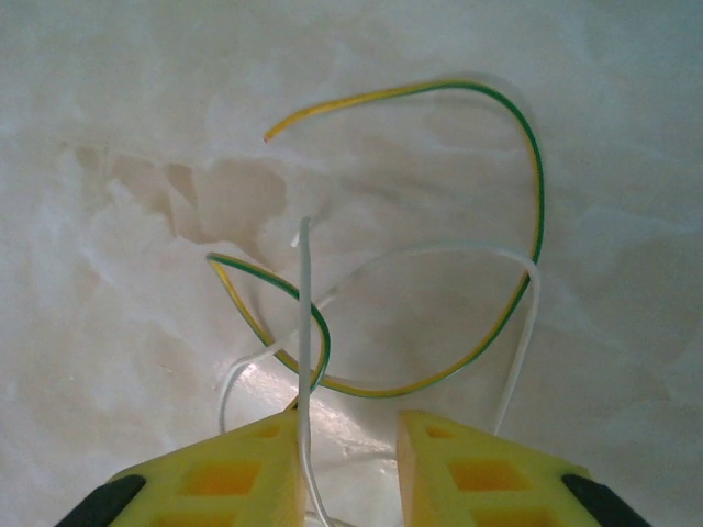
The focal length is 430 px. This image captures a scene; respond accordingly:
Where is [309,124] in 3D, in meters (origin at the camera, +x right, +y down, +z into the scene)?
(-0.011, -0.037, 0.111)

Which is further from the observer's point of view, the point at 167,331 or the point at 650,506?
the point at 167,331

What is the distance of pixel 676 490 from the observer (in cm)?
9.1

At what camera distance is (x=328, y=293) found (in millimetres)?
112

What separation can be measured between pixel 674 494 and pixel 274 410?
0.095 metres

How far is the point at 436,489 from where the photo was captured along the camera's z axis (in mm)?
61

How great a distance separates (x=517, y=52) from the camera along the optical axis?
94 millimetres

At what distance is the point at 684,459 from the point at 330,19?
0.128 m

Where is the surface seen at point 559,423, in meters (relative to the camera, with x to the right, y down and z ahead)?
(0.047, 0.035, 0.097)

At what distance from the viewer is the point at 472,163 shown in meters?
0.099

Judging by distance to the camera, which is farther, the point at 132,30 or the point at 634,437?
the point at 132,30

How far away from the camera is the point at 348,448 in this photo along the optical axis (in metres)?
0.114

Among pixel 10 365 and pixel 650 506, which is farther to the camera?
pixel 10 365

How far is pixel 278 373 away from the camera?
119 mm

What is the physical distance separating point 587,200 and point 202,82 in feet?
0.338

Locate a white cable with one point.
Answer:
(303,329)

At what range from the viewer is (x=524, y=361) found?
0.098 metres

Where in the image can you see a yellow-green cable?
(540, 199)

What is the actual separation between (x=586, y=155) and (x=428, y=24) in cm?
4.6
